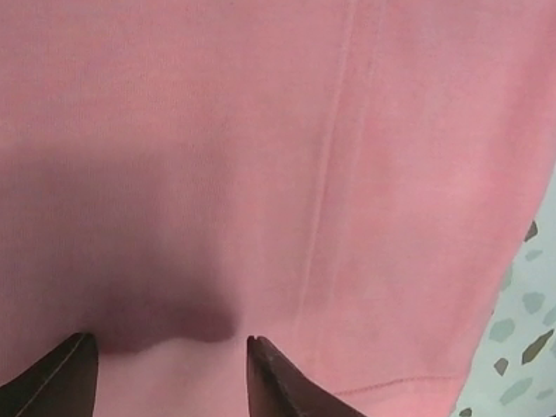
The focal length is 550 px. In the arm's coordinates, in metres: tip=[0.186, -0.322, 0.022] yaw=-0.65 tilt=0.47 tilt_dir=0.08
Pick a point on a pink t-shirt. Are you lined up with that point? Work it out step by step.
Pink t-shirt: pixel (173, 136)
Where the gripper would land: (158, 323)
Offset right in the picture: about 0.005 m
Offset up in the picture: about 0.054 m
Picture right, in the arm's axes = (cos(yaw), sin(yaw)) = (cos(-0.65), sin(-0.65)) = (0.796, -0.605)
Picture up, in the arm's axes = (-sin(yaw), cos(yaw)) = (0.605, 0.796)
Move = offset right * picture right + offset up * picture up = 0.005 * (0.796, -0.605) + 0.054 * (0.605, 0.796) = (0.037, 0.040) m
New position = tip + move = (0.186, -0.322) + (0.037, 0.040) = (0.223, -0.282) m
Distance to move = sqrt(0.037^2 + 0.040^2) = 0.054 m
Lined up (within 0.02 m)? 0.054 >= 0.02, so no
